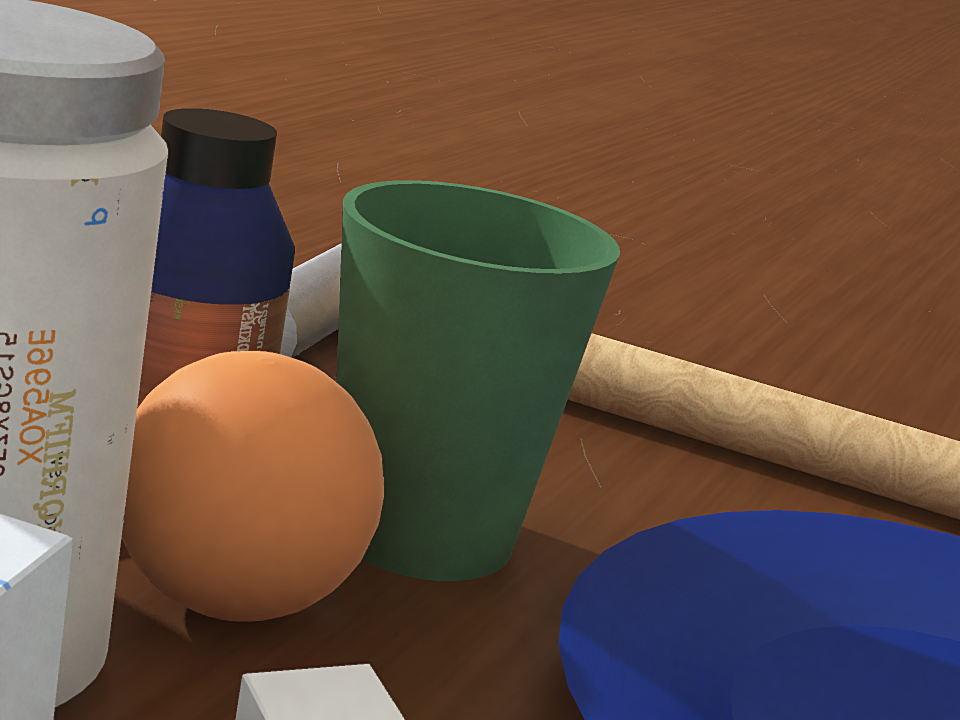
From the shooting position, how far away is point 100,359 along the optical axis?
0.314 m

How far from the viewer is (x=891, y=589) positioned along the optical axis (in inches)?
18.07

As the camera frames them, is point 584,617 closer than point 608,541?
Yes

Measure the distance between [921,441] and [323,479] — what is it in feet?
0.797

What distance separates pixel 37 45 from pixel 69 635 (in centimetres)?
12.1

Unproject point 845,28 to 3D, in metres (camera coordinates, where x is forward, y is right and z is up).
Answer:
(1.721, 0.388, 0.352)

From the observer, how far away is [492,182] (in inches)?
33.02

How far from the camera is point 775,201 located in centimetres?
91.7

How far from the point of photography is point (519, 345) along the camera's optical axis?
0.403 m

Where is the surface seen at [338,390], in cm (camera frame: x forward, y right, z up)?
(38.6, -3.4, -0.7)

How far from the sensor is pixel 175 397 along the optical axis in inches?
14.67

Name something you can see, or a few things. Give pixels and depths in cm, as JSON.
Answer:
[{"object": "cup", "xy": [462, 358], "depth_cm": 40.2}]

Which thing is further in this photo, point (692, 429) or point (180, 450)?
point (692, 429)

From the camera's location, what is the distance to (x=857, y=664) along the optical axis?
42.5 centimetres

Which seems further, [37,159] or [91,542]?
[91,542]

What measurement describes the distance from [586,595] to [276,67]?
2.163ft

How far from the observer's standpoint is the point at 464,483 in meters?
0.420

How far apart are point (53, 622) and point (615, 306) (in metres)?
0.427
